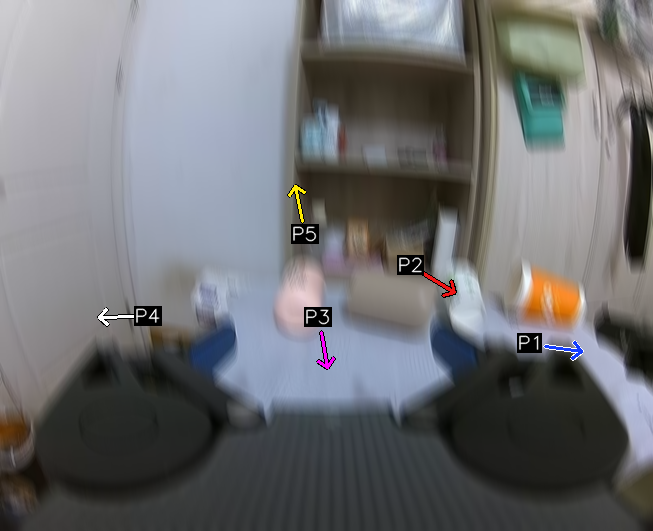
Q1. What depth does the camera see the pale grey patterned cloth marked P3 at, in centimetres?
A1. about 31.1 cm

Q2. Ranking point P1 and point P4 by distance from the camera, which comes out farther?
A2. point P4

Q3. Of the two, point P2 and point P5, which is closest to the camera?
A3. point P2

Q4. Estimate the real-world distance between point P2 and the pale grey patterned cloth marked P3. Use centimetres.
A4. about 21.5 cm

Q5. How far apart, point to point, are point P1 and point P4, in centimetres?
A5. about 155.3 cm

